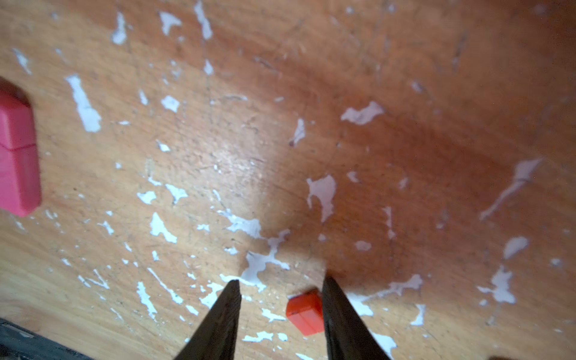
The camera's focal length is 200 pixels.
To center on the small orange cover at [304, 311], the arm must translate right.
